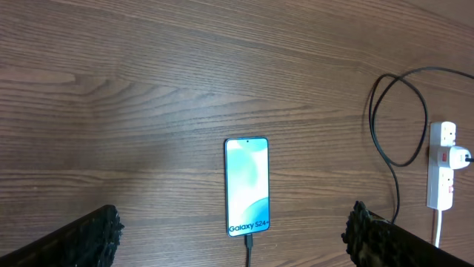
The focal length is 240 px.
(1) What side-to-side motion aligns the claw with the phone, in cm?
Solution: right 1.7 centimeters
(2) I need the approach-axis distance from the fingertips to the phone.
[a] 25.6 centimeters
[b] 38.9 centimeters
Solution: a
